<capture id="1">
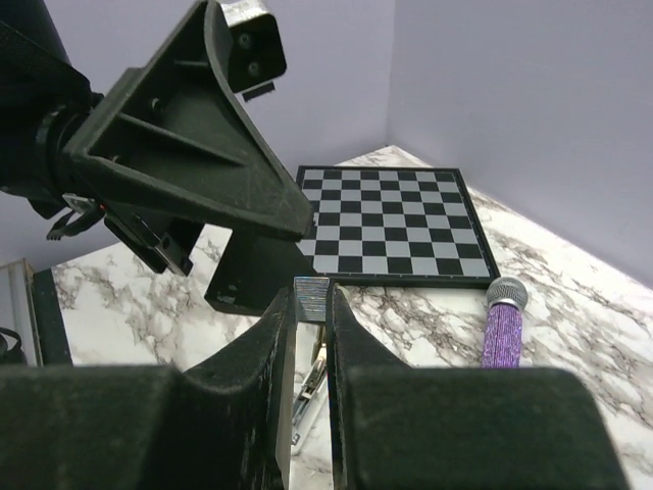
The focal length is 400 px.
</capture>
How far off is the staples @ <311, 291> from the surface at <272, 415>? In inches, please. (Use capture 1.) about 2.5 in
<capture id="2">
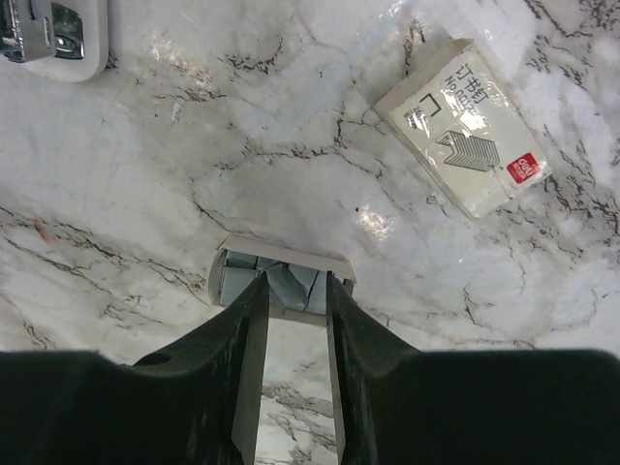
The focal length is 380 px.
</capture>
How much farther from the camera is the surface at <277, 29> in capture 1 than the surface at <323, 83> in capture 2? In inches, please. 4.2 in
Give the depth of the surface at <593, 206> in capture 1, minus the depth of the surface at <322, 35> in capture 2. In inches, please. 19.1 in
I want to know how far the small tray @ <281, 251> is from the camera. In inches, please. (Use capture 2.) about 6.3 in
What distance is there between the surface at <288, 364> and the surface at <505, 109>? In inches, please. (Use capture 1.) about 27.0 in
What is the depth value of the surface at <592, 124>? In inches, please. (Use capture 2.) about 5.3 in
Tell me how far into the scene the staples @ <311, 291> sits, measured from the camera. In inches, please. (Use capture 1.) about 5.8 in
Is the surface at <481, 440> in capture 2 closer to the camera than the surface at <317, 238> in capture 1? yes
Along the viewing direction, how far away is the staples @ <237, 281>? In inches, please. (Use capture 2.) about 6.3 in
